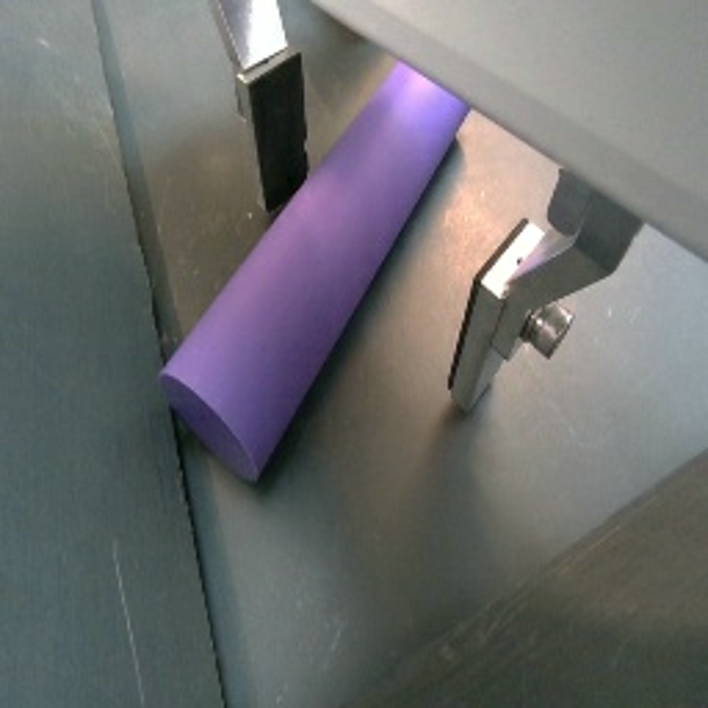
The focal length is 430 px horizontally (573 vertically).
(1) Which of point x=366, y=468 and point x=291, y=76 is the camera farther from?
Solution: point x=291, y=76
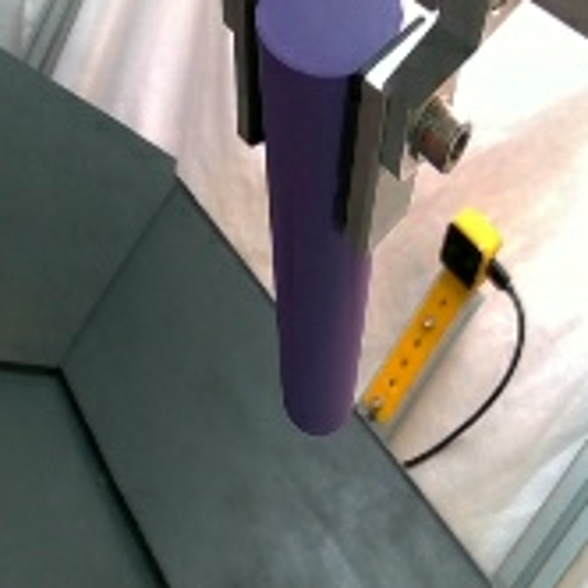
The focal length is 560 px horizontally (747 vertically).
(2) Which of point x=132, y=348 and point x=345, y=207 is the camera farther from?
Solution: point x=132, y=348
